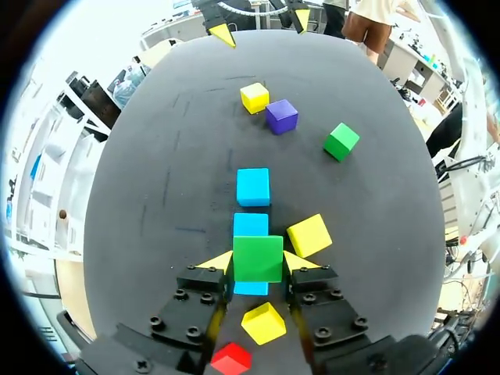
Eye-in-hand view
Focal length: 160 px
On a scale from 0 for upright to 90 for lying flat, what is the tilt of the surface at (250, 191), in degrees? 89 degrees
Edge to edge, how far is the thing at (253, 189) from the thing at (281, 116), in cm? 6.2 cm
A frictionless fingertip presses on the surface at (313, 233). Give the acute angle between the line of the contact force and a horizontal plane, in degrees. 88 degrees
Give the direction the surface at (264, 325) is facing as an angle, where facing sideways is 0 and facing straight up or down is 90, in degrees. 89 degrees
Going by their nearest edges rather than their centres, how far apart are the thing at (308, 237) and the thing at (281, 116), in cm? 11.0 cm
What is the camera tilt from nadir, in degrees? 20 degrees
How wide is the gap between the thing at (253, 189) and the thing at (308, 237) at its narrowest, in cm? 3.0 cm
